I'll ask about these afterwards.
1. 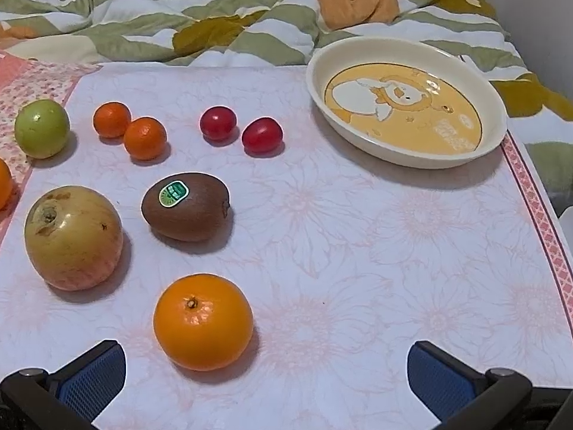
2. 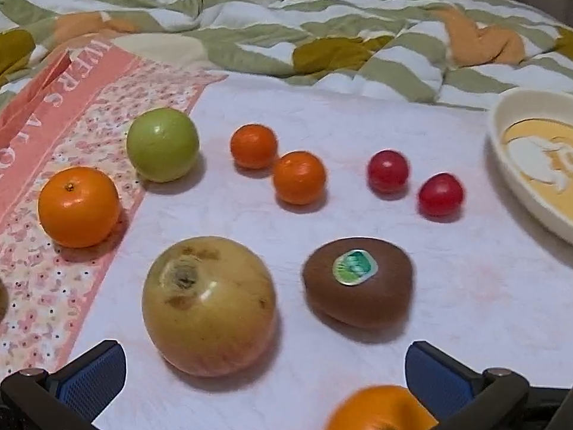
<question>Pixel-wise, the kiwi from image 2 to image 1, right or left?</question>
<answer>left</answer>
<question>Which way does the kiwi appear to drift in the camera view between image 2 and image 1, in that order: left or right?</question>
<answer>left</answer>
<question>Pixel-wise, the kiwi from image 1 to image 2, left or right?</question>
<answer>right</answer>
